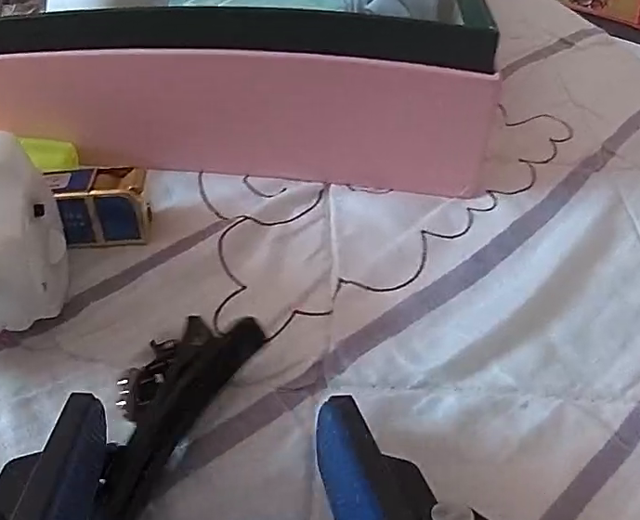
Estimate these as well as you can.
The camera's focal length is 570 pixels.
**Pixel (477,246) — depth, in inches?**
6.7 inches

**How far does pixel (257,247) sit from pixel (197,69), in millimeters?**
55 millimeters

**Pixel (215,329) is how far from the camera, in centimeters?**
14.7 centimeters

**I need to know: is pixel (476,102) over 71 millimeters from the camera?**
yes

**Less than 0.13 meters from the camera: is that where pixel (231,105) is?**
no

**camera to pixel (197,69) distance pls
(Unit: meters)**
0.157 meters

